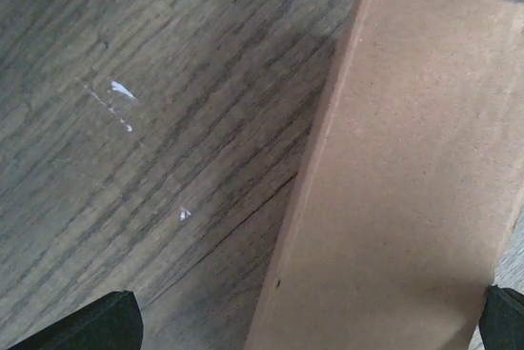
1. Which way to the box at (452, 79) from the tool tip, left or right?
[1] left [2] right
2
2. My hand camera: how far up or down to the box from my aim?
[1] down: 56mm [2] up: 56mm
2
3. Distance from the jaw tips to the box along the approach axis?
14mm
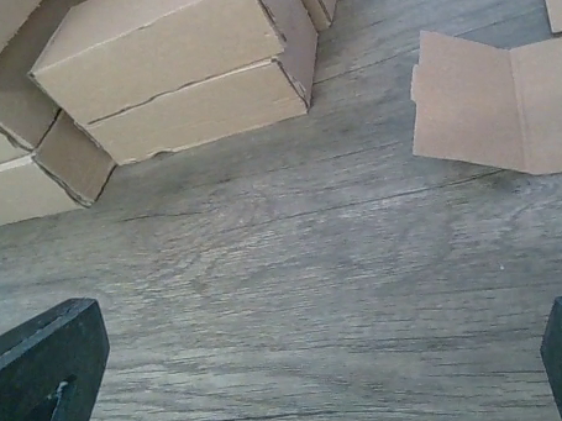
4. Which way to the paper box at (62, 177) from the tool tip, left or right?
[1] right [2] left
2
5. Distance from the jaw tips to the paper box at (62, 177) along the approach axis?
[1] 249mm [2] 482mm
1
